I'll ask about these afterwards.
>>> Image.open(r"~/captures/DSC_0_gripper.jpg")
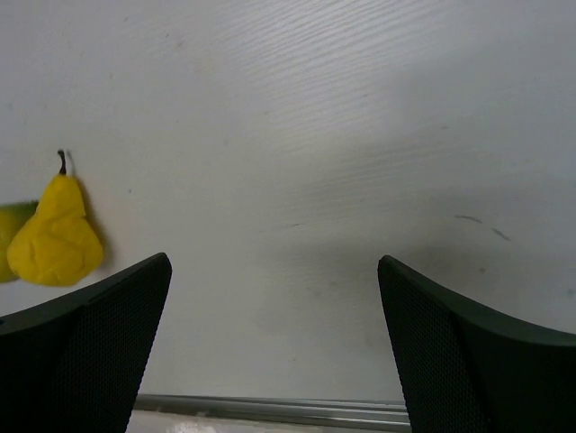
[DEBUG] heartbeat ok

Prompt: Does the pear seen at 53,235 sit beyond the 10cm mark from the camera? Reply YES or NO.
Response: YES

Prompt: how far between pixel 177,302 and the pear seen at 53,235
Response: approximately 10.9cm

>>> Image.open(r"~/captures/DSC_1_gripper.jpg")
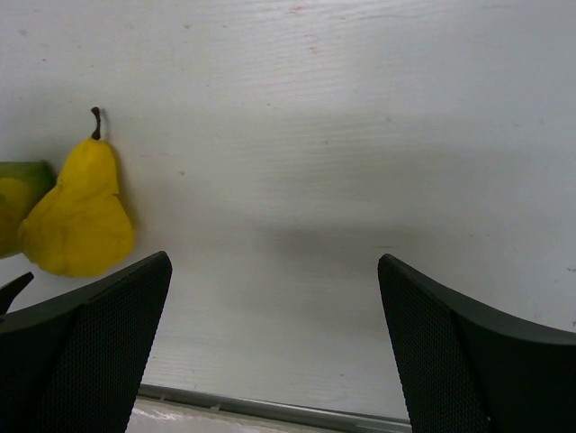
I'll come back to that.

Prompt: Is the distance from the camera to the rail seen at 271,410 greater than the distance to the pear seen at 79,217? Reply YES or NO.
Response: YES

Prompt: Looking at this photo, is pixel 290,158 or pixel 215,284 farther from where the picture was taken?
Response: pixel 215,284

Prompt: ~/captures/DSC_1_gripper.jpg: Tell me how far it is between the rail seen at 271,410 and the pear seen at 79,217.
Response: approximately 22.8cm

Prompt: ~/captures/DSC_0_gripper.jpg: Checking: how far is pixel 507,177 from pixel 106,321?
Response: approximately 21.0cm

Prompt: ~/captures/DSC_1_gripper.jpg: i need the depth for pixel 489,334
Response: approximately 7.1cm

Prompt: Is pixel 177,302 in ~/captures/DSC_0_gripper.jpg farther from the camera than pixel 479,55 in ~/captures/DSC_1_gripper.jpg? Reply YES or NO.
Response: YES

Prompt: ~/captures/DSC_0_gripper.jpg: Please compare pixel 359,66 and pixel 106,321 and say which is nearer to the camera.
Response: pixel 106,321

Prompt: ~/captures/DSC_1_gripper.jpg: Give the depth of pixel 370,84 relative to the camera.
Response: approximately 19.3cm

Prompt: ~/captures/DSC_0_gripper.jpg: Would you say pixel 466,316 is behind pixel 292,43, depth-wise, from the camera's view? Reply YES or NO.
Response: NO

